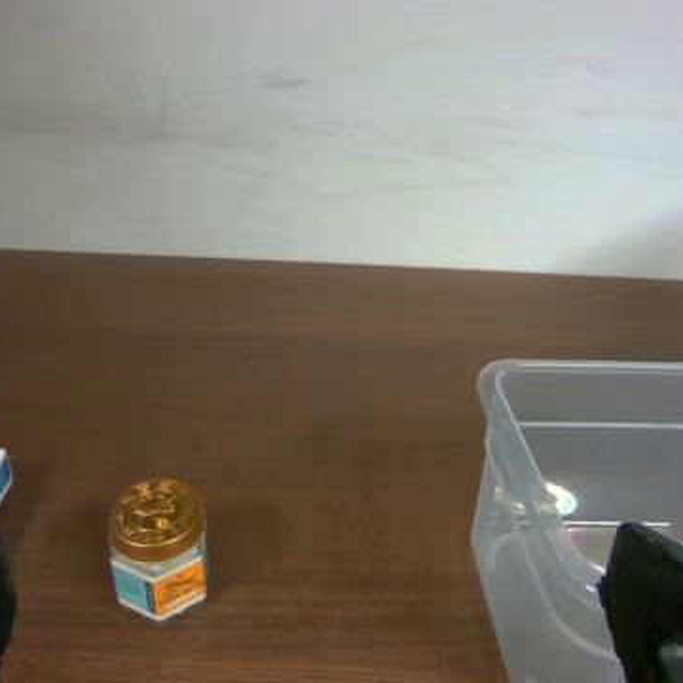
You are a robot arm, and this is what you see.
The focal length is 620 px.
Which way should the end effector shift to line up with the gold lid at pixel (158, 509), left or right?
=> left
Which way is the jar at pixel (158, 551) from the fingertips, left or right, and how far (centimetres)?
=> About 6.4 centimetres left, I think.
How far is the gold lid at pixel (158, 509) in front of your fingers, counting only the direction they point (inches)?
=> Roughly 5.3 inches.
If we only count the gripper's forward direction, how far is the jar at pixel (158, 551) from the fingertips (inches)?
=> That'd be 4.6 inches.
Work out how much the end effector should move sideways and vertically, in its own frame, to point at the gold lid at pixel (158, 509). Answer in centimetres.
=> It's 6.7 centimetres left and 10.7 centimetres down in the gripper's frame.
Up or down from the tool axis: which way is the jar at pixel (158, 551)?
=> In the gripper's own frame, pointing straight at the jar at pixel (158, 551) requires the gripper to move down.
